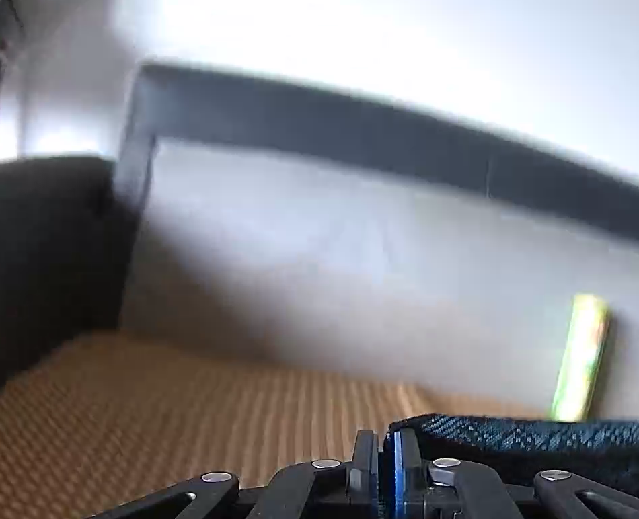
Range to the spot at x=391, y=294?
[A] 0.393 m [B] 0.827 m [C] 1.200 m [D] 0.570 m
[B]

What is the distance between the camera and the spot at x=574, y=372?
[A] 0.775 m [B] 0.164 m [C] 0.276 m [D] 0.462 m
[A]

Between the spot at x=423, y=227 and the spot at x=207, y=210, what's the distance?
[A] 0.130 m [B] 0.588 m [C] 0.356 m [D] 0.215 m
[C]

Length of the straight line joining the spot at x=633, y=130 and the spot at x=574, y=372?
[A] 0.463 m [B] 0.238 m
[A]

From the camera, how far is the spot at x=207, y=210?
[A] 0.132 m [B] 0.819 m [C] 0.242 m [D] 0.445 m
[B]

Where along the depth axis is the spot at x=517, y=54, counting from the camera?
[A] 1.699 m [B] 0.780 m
[B]

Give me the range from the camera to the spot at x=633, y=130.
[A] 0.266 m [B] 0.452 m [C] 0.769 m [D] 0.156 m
[C]

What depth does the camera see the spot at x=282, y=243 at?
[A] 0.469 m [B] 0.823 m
[B]

